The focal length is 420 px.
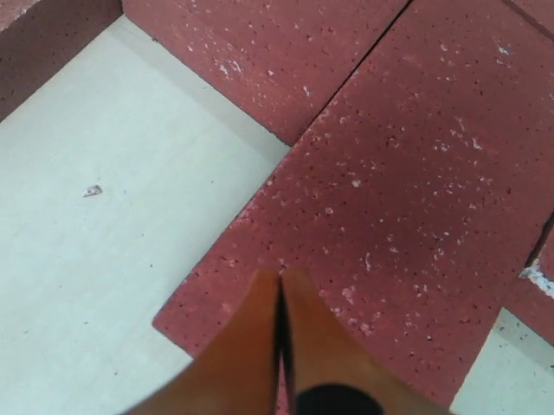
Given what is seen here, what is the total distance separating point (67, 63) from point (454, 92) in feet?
0.67

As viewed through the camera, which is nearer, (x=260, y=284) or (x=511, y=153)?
(x=260, y=284)

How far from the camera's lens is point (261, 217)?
0.18m

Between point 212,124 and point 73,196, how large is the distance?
3.23 inches

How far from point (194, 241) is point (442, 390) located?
132mm

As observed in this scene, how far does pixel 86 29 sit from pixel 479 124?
207 mm

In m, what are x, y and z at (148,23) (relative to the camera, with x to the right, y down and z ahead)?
(-0.069, -0.089, 0.233)

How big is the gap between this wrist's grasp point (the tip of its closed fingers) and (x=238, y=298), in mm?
57

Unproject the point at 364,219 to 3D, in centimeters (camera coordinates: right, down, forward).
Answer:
(3.9, 1.4, 18.7)

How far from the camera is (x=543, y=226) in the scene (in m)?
0.20

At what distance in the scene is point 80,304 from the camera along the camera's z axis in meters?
0.21

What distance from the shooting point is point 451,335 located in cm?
18.1

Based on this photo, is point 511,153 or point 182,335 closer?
point 182,335

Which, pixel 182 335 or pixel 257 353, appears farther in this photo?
pixel 182 335

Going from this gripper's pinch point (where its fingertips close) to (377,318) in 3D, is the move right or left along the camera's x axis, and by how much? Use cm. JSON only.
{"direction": "right", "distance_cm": 4.1}

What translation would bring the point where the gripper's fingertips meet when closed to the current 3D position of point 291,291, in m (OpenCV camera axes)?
(0.002, -0.008, -0.021)

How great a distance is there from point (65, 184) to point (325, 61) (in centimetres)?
14.5

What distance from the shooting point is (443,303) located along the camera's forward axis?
0.603 ft

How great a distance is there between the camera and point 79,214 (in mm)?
216

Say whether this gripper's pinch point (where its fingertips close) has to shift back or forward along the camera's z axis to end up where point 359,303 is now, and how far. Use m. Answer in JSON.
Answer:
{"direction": "forward", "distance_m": 0.058}

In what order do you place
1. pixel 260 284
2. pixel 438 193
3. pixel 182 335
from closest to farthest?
1. pixel 260 284
2. pixel 182 335
3. pixel 438 193

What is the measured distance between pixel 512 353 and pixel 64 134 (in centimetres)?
27.1

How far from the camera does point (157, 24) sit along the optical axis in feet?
0.75

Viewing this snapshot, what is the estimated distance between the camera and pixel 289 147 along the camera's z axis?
0.814ft

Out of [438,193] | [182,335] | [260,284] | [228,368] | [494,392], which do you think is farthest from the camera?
[494,392]

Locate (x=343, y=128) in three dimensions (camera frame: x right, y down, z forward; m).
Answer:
(0.031, -0.027, 0.195)

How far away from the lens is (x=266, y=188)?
0.610 ft
